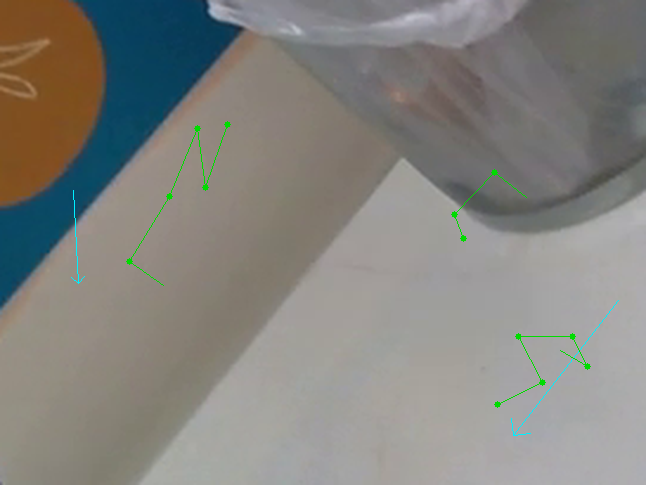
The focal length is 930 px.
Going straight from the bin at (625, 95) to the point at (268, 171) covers 35.3 cm.
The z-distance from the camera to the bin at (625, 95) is 44.7 cm.
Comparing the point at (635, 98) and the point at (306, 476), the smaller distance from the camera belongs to the point at (635, 98).
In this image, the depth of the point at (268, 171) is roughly 74.3 cm.
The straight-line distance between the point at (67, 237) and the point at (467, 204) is 30.2 cm.
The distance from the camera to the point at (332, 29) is 42.4 cm.
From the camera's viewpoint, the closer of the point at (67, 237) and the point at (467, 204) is the point at (467, 204).
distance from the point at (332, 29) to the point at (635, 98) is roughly 15.7 cm
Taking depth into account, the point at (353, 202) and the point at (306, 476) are 24.9 cm apart.
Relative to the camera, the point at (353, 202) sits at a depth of 72.2 cm.
